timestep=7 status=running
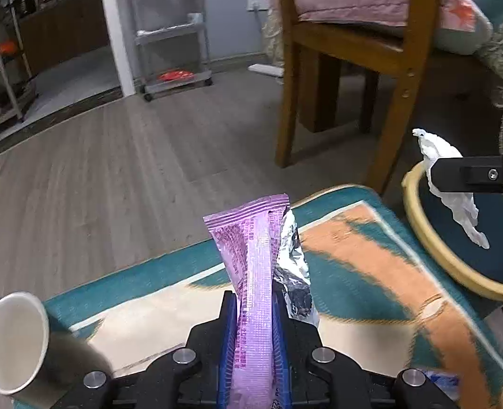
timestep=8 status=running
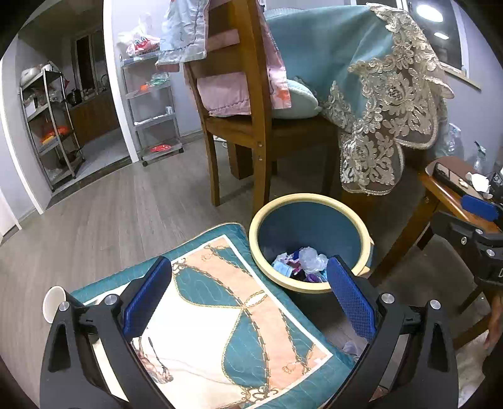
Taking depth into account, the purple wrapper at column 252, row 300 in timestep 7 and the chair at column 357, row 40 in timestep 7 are 50 cm apart.
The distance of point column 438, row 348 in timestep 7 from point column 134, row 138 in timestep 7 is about 108 cm.
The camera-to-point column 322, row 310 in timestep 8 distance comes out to 48 cm.
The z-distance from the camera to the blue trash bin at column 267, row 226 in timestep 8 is 46 cm.
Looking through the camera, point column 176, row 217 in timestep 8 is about 85 cm away.
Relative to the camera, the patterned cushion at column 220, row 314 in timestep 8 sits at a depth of 30 cm.
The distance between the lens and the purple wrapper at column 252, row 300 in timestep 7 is 11 cm.
